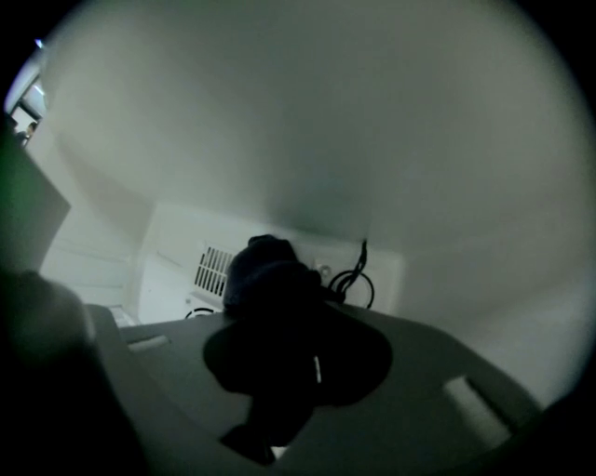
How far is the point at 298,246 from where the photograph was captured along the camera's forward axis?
0.133m

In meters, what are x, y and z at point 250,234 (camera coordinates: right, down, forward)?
(-0.049, 0.003, 0.138)

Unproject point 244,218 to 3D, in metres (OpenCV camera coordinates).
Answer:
(-0.055, -0.013, 0.138)

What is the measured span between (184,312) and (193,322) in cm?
11.8

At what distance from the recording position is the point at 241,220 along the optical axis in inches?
5.50

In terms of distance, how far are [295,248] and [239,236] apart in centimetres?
5.9

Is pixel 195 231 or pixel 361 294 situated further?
pixel 195 231

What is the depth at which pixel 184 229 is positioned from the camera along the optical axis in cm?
14.3

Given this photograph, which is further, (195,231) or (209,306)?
(195,231)

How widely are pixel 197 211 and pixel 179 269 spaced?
0.239 feet

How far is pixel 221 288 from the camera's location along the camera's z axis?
0.414 ft

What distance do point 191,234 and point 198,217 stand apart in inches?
0.89

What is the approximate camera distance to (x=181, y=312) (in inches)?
4.77

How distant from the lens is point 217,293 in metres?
0.126

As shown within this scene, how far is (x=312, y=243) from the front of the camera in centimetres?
13.3

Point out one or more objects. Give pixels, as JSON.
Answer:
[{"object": "dark cloth", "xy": [266, 271]}, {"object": "looped cable", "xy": [354, 279]}]

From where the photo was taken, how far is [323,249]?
0.131 meters
